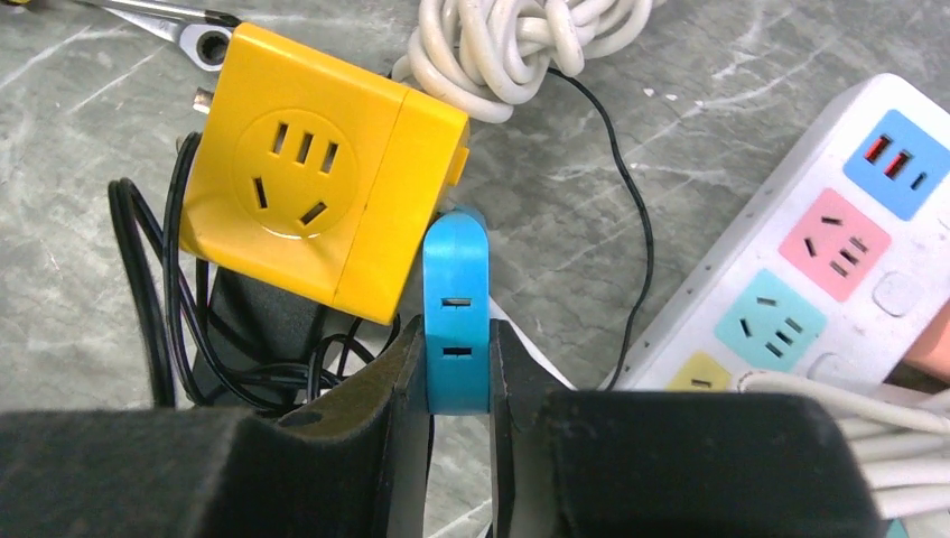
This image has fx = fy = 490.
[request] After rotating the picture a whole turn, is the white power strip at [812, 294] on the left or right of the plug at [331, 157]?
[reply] right
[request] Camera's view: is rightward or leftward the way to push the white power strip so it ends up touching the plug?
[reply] leftward
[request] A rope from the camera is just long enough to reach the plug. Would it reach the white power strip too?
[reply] no
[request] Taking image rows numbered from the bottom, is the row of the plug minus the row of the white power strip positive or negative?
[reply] positive
